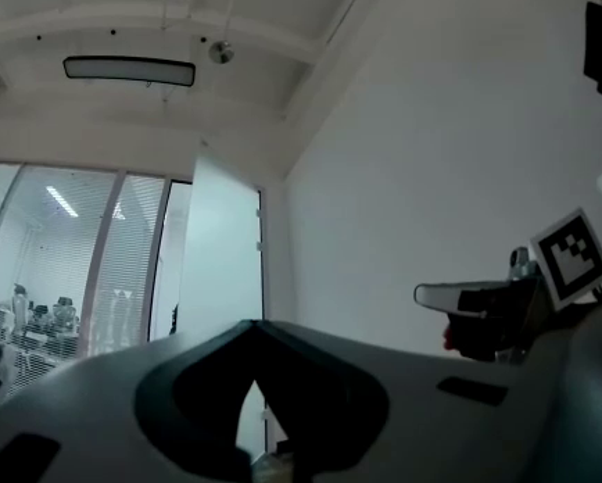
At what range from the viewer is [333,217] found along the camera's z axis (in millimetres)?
1384

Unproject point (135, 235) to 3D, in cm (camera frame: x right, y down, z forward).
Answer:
(-130.4, -2.2, 133.8)

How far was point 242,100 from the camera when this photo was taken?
2359 mm

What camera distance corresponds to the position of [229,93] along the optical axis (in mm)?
2207

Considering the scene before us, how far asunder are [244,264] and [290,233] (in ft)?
1.912

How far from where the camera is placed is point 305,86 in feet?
6.873

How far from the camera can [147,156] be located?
5.082 feet

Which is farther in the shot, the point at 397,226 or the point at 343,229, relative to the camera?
the point at 343,229

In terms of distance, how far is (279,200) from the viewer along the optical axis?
207.3 cm

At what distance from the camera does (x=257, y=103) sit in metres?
2.456

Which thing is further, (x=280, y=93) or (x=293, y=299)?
(x=280, y=93)

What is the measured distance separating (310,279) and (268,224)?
2.207 feet

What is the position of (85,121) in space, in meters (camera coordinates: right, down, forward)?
(-2.269, -1.268, 1.276)

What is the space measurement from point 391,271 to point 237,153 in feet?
6.181

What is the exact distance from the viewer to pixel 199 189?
113.3 centimetres

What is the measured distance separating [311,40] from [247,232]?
2.176 meters

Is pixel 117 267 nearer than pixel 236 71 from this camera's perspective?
Yes
